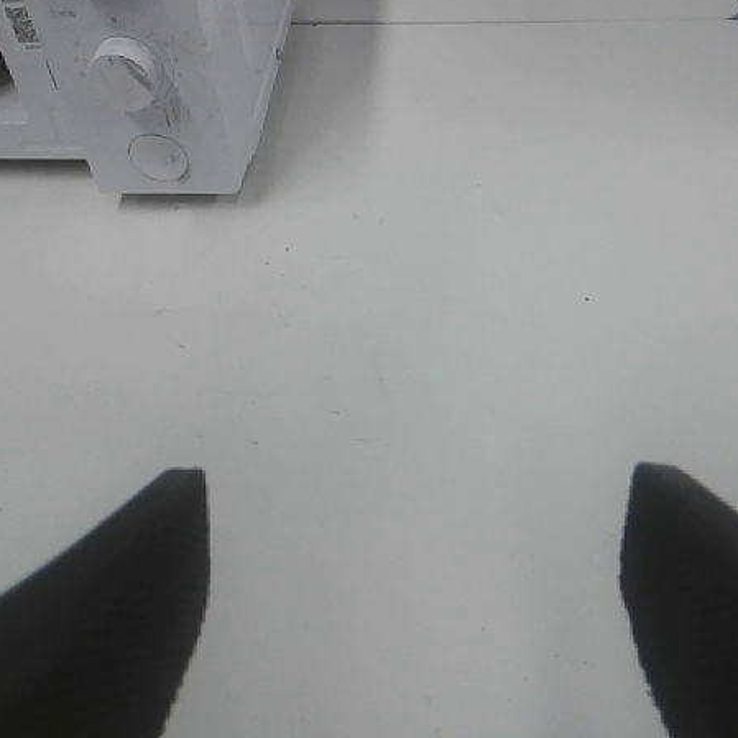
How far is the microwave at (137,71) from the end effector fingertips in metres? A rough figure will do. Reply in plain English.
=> The distance from the fingertips to the microwave is 0.40 m.
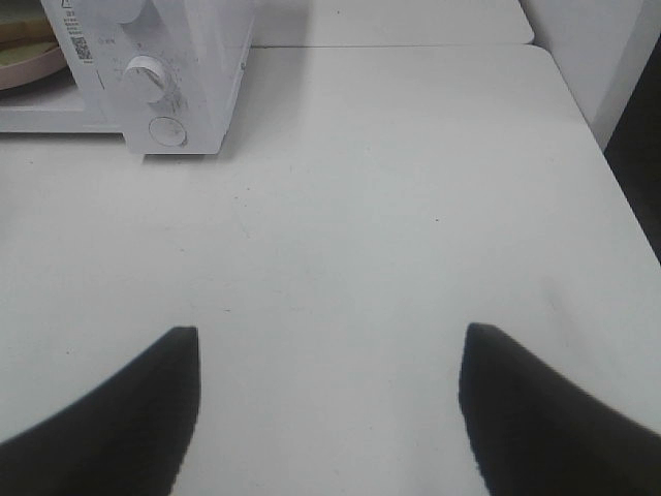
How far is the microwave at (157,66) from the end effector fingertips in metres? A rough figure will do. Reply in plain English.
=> The distance from the fingertips to the microwave is 0.40 m.
